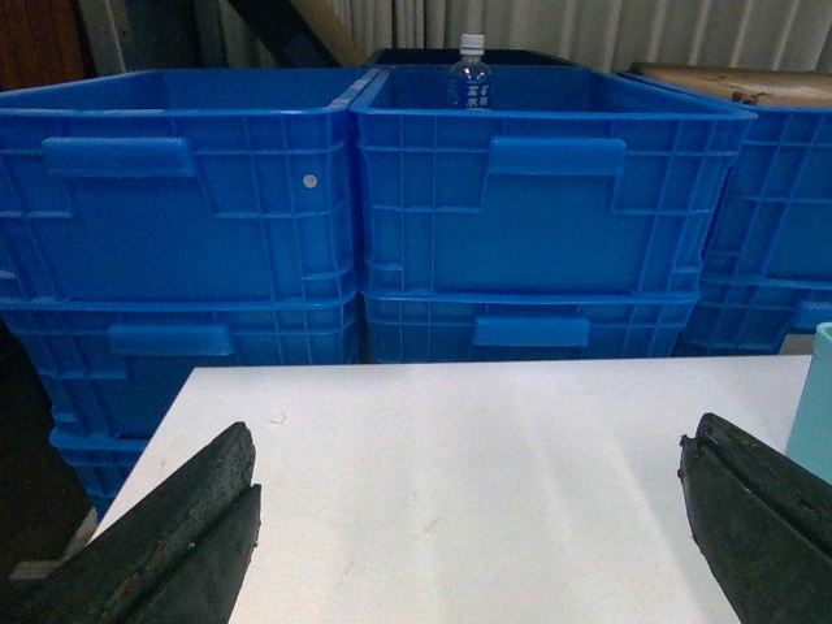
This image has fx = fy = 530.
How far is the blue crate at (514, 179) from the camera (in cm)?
44.3
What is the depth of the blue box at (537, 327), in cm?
51.0
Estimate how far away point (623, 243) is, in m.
0.46
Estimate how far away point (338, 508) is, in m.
0.34
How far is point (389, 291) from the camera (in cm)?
47.7
